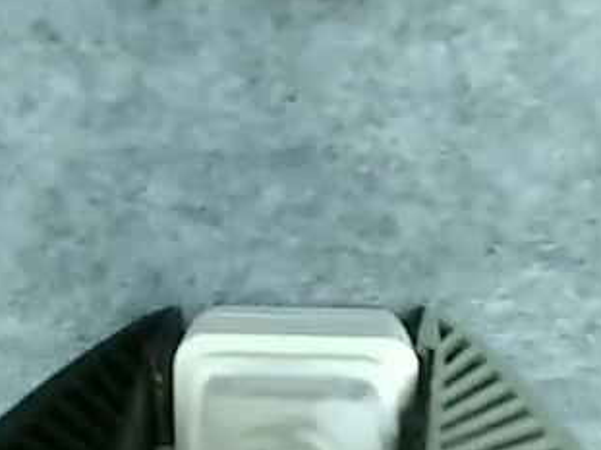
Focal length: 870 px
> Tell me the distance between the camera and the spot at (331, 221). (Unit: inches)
about 4.4 inches
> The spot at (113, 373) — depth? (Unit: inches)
about 4.4 inches
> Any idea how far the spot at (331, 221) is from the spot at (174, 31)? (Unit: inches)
about 1.2 inches
